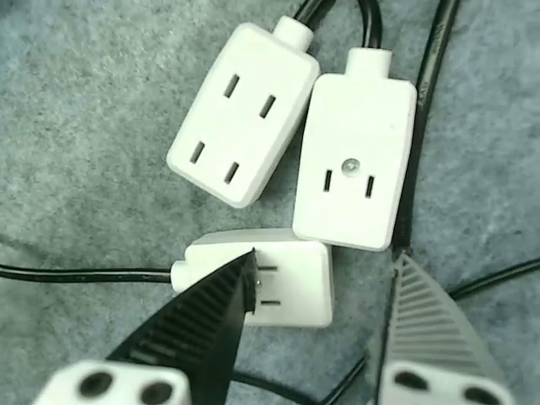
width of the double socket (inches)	1.1
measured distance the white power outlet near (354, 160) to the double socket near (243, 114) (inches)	1.3
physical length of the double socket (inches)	2.1
